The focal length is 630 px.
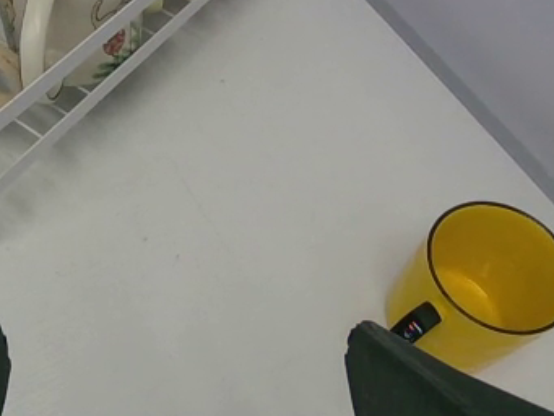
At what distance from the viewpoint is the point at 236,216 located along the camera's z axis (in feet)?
1.557

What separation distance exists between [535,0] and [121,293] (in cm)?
38.8

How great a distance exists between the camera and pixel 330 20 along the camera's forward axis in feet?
2.008

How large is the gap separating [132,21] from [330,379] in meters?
0.280

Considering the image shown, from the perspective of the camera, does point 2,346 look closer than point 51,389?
Yes

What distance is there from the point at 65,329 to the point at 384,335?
31.8 centimetres

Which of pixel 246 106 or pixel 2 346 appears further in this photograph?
pixel 246 106

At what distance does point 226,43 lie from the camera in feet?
1.884

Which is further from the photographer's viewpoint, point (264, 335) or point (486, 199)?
point (486, 199)

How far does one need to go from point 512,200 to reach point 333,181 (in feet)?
0.468

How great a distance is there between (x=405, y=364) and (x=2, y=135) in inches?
17.31

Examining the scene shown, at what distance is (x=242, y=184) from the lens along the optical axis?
0.492 metres

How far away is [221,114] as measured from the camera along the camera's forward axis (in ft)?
1.727

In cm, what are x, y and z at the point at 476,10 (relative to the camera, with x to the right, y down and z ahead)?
(16.7, -16.7, 58.1)

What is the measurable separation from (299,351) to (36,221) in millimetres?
209

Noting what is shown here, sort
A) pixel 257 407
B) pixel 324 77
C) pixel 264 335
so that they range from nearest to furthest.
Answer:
pixel 257 407 → pixel 264 335 → pixel 324 77

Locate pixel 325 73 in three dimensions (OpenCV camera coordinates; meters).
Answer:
(0.040, -0.116, 0.572)

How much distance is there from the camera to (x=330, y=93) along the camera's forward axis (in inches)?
22.08

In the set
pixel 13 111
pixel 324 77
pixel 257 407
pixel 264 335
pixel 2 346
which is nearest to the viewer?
pixel 2 346

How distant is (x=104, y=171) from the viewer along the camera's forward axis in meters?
0.476

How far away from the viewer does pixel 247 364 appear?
0.413 metres

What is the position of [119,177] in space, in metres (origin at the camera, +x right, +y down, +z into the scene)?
(-0.121, -0.023, 0.475)

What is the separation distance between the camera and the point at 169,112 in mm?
518
